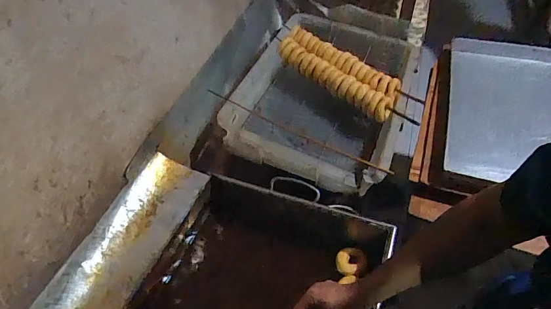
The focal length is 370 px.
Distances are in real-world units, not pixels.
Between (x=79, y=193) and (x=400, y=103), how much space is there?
0.851 metres

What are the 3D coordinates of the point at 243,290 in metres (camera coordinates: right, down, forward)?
(-0.076, 0.318, 0.866)

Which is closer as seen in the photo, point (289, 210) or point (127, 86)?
point (127, 86)

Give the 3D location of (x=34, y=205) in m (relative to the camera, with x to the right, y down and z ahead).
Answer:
(-0.407, 0.087, 0.628)

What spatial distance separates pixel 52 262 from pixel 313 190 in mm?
552

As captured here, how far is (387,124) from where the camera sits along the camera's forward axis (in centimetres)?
107.9

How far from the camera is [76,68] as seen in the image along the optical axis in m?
0.635

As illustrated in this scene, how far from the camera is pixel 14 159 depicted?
1.894 ft

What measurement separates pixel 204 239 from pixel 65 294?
11.93 inches

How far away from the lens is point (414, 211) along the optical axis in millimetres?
943

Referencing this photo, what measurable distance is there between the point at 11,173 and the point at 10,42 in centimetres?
19.6

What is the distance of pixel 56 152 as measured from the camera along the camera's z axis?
65.1 centimetres

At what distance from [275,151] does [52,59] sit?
0.552 m

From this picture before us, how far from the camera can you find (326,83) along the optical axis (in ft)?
3.732

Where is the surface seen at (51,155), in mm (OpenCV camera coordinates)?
(-388, 2, 645)

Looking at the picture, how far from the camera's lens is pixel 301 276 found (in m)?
0.877

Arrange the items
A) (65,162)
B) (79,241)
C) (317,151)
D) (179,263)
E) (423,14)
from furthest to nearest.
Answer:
1. (423,14)
2. (317,151)
3. (179,263)
4. (79,241)
5. (65,162)

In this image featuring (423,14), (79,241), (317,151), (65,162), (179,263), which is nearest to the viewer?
(65,162)

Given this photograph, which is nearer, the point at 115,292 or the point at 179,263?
the point at 115,292

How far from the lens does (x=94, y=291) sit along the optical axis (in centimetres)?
74.5

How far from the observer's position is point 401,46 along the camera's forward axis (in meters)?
1.215

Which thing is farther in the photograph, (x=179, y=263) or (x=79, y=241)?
(x=179, y=263)

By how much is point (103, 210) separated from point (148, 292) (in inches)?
7.97
